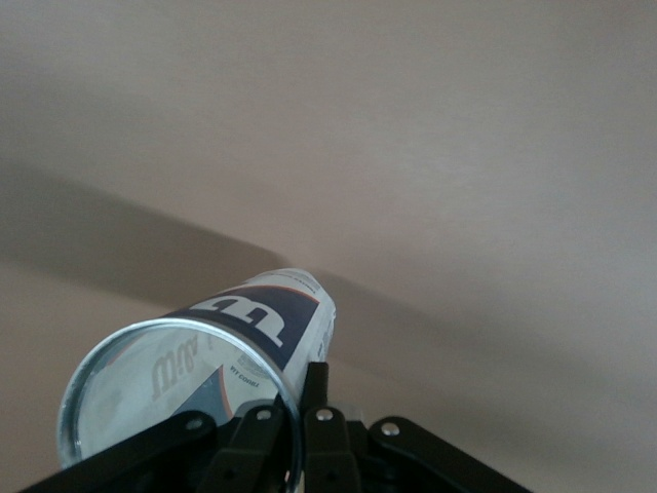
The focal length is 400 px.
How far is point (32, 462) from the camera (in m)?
0.366
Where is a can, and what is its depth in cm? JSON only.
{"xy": [197, 369], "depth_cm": 19.1}
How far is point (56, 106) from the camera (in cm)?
29.5
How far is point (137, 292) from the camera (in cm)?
34.0
